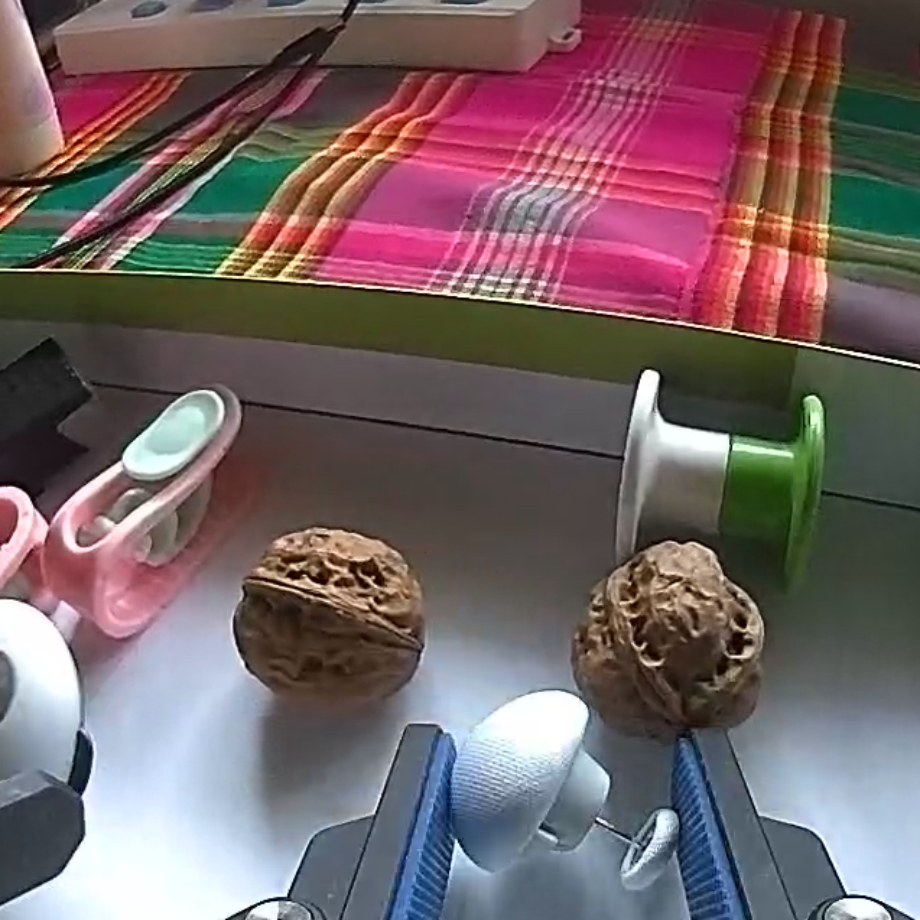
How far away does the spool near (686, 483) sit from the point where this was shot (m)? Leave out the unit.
0.14
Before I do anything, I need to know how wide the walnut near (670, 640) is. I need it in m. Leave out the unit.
0.03
